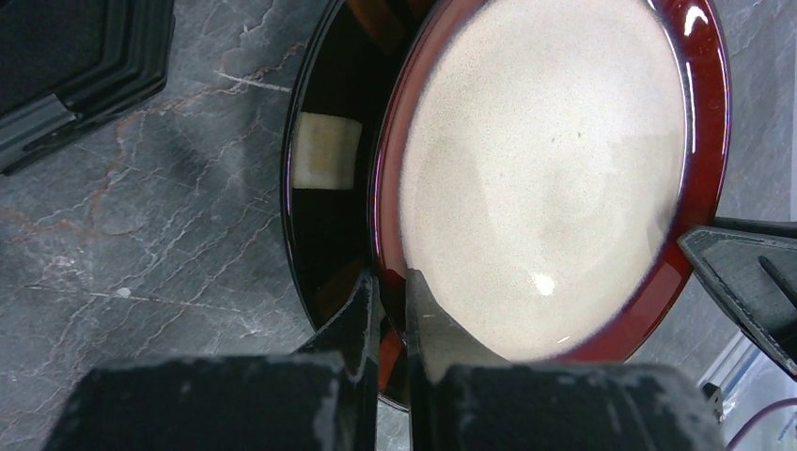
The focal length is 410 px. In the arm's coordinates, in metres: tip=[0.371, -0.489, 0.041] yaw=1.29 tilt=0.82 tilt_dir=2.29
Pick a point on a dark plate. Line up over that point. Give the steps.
Dark plate: at (367, 28)
Spot straight below the gripper: (369, 259)
Gap right in the picture ≈ -0.011 m
Gap up in the picture ≈ 0.083 m
Picture right, in the arm's axes = (cos(yaw), sin(yaw)) = (cos(1.29), sin(1.29)) = (0.277, 0.961)
Picture up, in the arm's axes = (-sin(yaw), cos(yaw)) = (-0.961, 0.277)
Move = gap right × picture right + gap up × picture up = -0.011 × (0.277, 0.961) + 0.083 × (-0.961, 0.277) = (-0.083, 0.012) m
Goal = tip + move = (0.371, -0.489) + (-0.083, 0.012) = (0.288, -0.477) m
Distance to move = √((-0.083)² + 0.012²) = 0.084 m
Already lined up (within 0.02 m)? 0.084 ≥ 0.02, so no
